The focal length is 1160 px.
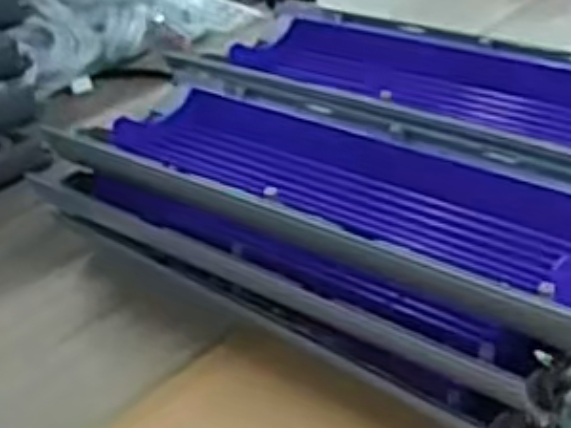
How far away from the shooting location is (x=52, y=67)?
76.5 cm

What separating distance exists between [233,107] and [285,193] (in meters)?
0.095

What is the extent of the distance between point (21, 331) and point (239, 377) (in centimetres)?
13.5

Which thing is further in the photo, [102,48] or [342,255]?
[102,48]

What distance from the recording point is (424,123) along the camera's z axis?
0.461 metres

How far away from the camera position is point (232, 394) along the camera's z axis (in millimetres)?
437

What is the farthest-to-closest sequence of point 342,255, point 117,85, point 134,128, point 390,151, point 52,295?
point 117,85 → point 52,295 → point 134,128 → point 390,151 → point 342,255

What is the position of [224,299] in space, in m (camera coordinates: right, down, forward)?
(-0.025, 0.034, 0.473)

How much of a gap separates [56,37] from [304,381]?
0.415m

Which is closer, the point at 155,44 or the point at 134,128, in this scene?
the point at 134,128

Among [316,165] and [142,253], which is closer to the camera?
[316,165]

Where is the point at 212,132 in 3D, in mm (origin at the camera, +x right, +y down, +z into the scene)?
(-30, -34, 486)

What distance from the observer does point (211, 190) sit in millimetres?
434

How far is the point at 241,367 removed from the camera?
45.9 centimetres

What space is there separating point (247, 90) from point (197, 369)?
0.430ft

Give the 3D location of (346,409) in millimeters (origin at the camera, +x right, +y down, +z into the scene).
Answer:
(23, 72, 426)

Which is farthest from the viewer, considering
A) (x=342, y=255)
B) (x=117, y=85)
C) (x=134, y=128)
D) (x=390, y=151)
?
(x=117, y=85)

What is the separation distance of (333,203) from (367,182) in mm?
19

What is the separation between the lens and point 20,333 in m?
0.537

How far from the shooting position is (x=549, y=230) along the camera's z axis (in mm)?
384

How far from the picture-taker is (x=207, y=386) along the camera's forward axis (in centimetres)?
44.7

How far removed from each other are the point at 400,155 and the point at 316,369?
88 mm

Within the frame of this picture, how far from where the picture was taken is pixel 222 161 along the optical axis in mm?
458
